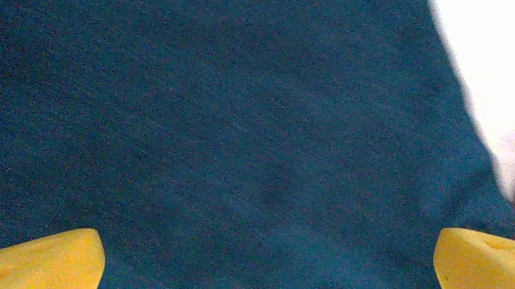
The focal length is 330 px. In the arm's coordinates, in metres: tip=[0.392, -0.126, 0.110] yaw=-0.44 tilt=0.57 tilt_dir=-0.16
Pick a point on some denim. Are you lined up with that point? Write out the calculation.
Denim: pixel (232, 99)
Going straight down, the gripper lands at: (172, 147)
Gap right in the picture ≈ 0.032 m
Gap up in the picture ≈ 0.021 m
Picture right, in the arm's axes = (cos(yaw), sin(yaw)) = (cos(-0.44), sin(-0.44)) = (0.905, -0.426)
Picture up, in the arm's axes = (-sin(yaw), cos(yaw)) = (0.426, 0.905)
Move = gap right · picture right + gap up · picture up = 0.032 · (0.905, -0.426) + 0.021 · (0.426, 0.905) = (0.038, 0.005) m
New position = tip + move = (0.392, -0.126) + (0.038, 0.005) = (0.430, -0.121) m
Length of the move = √(0.038² + 0.005²) = 0.038 m
Lined up (within 0.02 m)? 0.038 ≥ 0.02, so no
